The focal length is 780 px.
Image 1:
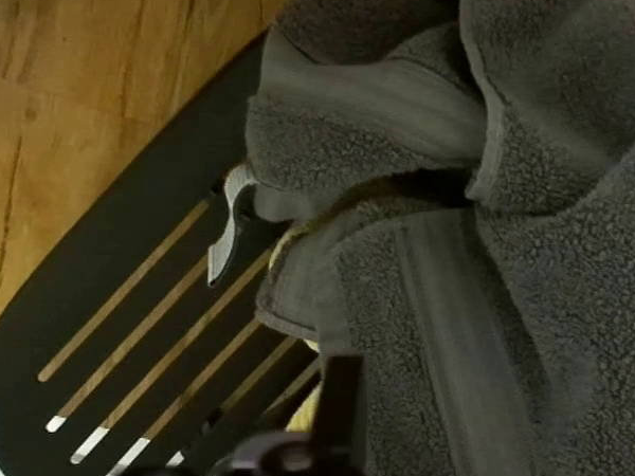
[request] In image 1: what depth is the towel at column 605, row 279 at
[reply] 28.8 centimeters.
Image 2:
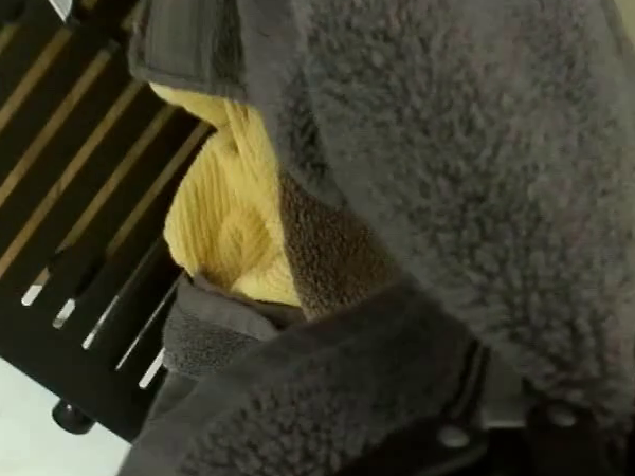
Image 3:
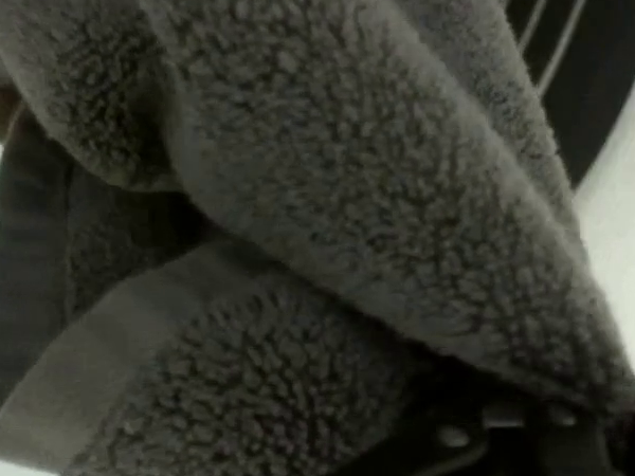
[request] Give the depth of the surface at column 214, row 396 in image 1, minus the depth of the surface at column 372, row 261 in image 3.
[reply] 40.4 centimeters.
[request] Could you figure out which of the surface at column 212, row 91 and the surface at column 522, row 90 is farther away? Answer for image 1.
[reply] The surface at column 212, row 91.
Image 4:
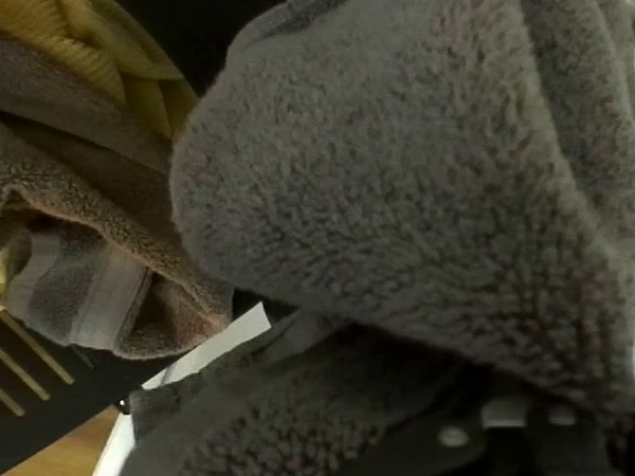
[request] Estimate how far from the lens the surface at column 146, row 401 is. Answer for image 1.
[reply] 53.1 centimeters.
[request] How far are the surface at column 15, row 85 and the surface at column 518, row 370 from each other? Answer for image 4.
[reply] 50.0 centimeters.
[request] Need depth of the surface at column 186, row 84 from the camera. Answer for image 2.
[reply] 46.3 centimeters.
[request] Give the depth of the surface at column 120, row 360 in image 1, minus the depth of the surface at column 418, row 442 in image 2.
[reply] 41.1 centimeters.
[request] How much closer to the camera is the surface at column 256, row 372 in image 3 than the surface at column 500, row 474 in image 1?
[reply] 19.2 centimeters.
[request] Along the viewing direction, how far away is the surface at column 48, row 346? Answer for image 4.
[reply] 77.5 centimeters.
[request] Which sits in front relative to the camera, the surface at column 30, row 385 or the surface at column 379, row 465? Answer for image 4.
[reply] The surface at column 379, row 465.
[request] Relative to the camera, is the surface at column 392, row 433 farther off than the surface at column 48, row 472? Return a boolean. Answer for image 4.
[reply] False
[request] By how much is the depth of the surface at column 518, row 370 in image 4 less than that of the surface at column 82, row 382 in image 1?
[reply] 40.8 centimeters.
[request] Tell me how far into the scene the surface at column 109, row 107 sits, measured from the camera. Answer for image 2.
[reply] 54.5 centimeters.
